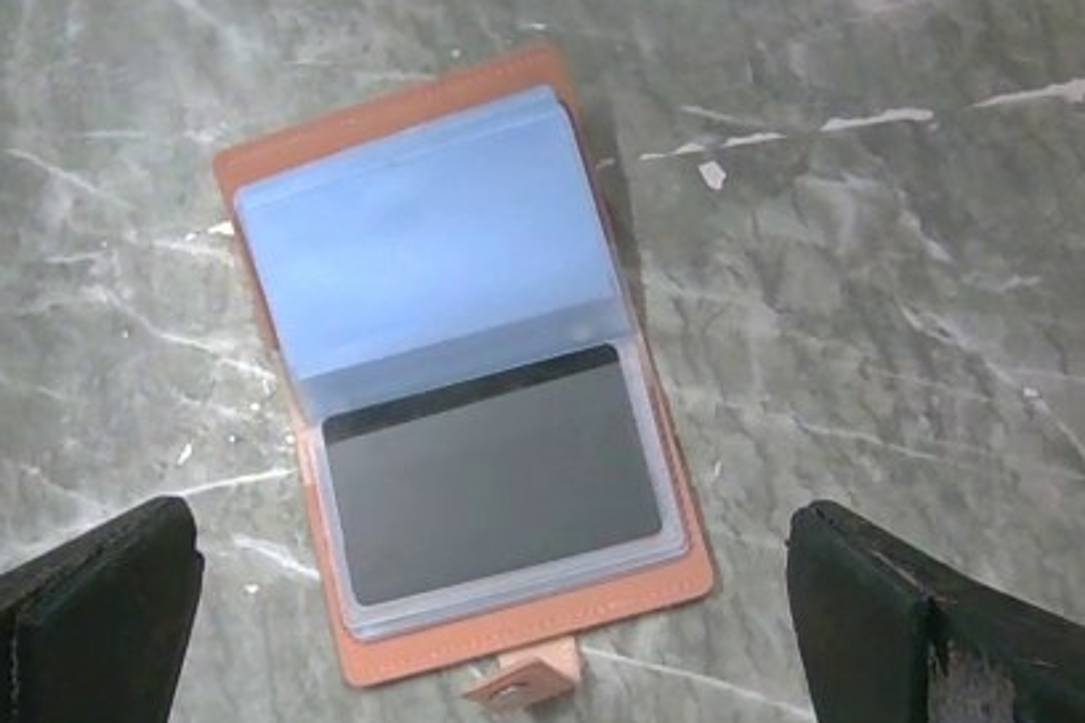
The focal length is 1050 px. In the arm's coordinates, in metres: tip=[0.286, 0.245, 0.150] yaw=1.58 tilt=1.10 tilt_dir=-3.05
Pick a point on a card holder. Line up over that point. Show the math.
Card holder: pixel (495, 482)
Spot straight below the gripper: (600, 561)
Offset right in the image ≈ -0.029 m
Offset up in the image ≈ 0.021 m
Image right, in the arm's axes = (cos(yaw), sin(yaw)) = (cos(1.58), sin(1.58)) = (-0.009, 1.000)
Image up, in the arm's axes = (-sin(yaw), cos(yaw)) = (-1.000, -0.009)
Move = offset right * image right + offset up * image up = -0.029 * (-0.009, 1.000) + 0.021 * (-1.000, -0.009) = (-0.021, -0.029) m
New position = tip + move = (0.286, 0.245) + (-0.021, -0.029) = (0.265, 0.216) m
Length of the move = sqrt((-0.021)^2 + (-0.029)^2) = 0.036 m
Lined up already (within 0.02 m)? 0.036 >= 0.02, so no
